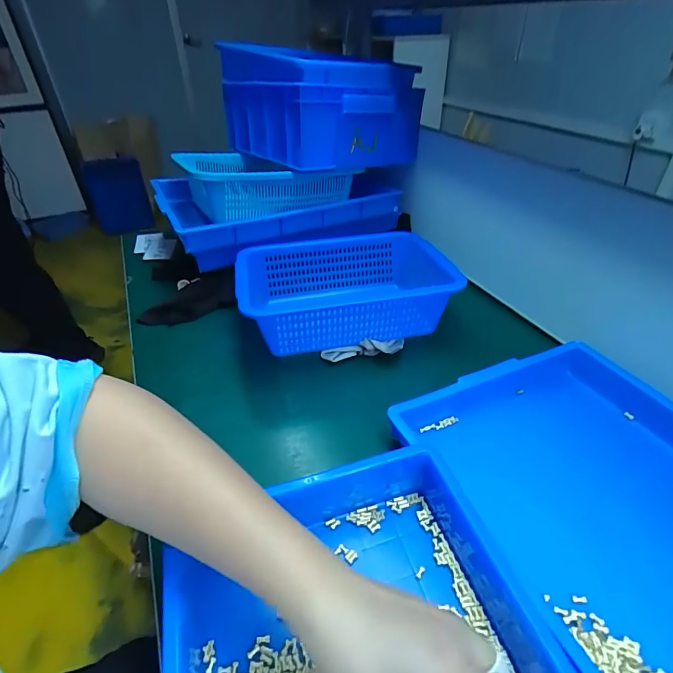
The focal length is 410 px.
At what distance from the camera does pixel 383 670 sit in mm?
213

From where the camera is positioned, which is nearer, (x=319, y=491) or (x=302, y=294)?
(x=319, y=491)

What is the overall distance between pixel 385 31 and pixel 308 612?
2.61 meters

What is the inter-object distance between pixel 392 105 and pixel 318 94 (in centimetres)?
14.7

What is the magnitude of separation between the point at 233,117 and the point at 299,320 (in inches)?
27.53

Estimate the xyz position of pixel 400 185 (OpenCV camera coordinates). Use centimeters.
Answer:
(12.5, -29.6, 81.2)

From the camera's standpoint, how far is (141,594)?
1125 mm

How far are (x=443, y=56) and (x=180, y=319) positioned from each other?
225.5cm

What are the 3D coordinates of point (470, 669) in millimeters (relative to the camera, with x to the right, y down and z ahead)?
(73, 180, 223)

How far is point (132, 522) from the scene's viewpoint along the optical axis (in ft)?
0.92

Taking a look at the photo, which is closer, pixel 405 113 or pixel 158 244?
pixel 405 113

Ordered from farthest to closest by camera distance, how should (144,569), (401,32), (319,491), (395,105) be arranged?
(401,32)
(144,569)
(395,105)
(319,491)

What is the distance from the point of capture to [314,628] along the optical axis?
223mm

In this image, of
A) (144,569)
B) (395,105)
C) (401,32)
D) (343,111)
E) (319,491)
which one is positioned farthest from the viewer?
(401,32)

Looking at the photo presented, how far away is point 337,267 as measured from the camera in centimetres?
71.8

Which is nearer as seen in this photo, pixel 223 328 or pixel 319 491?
pixel 319 491

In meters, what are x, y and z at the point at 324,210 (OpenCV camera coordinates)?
(-0.022, -0.224, 0.735)

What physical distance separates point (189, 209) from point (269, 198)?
23.8 cm

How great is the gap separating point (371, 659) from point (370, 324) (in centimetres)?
39.4

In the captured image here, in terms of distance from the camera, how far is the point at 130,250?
88.9 centimetres

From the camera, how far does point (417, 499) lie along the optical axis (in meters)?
0.41

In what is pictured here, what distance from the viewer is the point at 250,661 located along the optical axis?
306 mm

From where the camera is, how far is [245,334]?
636mm
